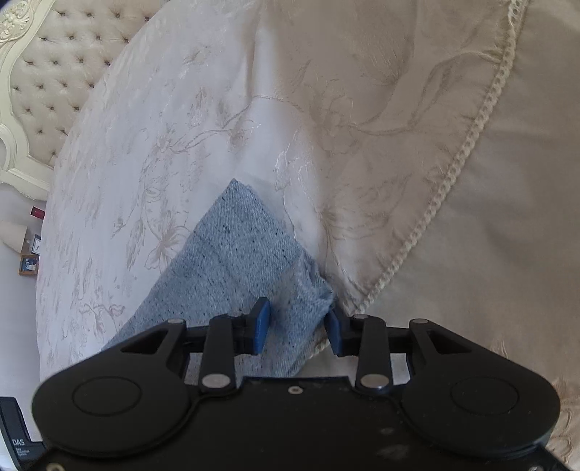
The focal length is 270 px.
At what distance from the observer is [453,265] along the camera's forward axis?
10.3 centimetres

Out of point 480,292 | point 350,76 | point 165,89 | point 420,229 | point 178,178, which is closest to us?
point 480,292

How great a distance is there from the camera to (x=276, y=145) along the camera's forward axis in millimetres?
194

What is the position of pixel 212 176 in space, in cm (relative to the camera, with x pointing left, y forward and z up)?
(7.5, 22.6, 5.5)

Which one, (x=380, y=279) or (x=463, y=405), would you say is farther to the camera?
(x=380, y=279)

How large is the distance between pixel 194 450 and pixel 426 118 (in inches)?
6.00

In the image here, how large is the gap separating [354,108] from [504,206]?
109 mm

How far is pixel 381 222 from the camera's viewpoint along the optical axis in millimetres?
131

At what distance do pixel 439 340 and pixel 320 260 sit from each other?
3.41 inches

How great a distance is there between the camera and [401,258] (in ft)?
0.395

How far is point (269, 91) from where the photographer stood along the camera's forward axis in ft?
0.680

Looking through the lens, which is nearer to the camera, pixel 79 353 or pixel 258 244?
pixel 258 244

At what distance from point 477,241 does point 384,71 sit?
0.360 feet

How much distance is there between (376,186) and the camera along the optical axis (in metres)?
0.137

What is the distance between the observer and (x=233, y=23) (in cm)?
31.5

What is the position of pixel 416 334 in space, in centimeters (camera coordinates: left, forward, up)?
(-3.8, 7.6, -3.1)

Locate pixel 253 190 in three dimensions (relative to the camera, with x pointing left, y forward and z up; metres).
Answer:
(0.033, 0.198, 0.036)

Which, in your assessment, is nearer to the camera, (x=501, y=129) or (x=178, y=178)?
(x=501, y=129)

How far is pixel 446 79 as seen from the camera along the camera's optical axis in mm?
97

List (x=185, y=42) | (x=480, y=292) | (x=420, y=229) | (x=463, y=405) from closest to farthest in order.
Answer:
(x=463, y=405)
(x=480, y=292)
(x=420, y=229)
(x=185, y=42)

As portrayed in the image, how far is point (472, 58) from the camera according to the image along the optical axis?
78mm

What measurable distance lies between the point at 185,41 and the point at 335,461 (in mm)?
685

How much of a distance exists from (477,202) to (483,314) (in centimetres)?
4.8
